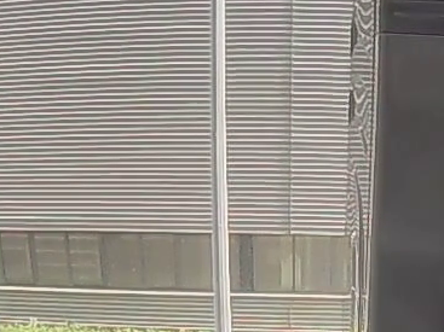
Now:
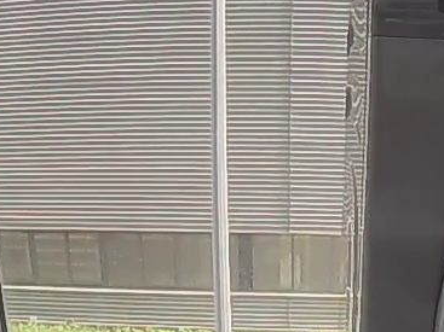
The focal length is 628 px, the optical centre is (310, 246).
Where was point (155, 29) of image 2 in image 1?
[153, 29]
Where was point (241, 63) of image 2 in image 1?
[241, 63]
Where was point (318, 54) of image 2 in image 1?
[321, 54]
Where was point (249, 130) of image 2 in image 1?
[249, 131]
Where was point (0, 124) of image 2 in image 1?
out of view
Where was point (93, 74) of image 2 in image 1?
[86, 76]
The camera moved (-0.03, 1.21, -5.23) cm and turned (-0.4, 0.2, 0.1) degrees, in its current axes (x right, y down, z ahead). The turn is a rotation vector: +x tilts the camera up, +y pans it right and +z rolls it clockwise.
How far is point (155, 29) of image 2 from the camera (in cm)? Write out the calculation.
Match in image 1: (153, 29)
Lens distortion: too large to triangulate
Estimated depth ≈ 110.9 cm
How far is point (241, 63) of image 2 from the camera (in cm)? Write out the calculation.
Match in image 1: (241, 63)
Lens distortion: too large to triangulate
Estimated depth ≈ 112.4 cm
